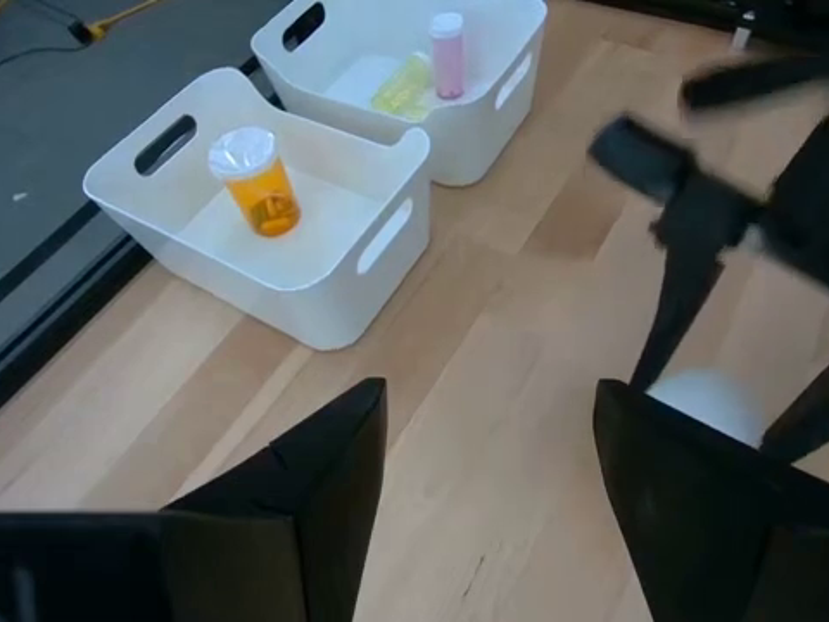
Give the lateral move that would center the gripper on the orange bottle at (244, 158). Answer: left by 0.136m
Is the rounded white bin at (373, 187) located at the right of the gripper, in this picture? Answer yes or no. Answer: no
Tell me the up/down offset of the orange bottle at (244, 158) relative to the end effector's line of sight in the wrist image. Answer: up by 0.028m
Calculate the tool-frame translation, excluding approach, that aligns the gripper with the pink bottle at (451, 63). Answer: left by 0.001m / up by 0.094m
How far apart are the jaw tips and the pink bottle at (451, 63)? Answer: 0.411m
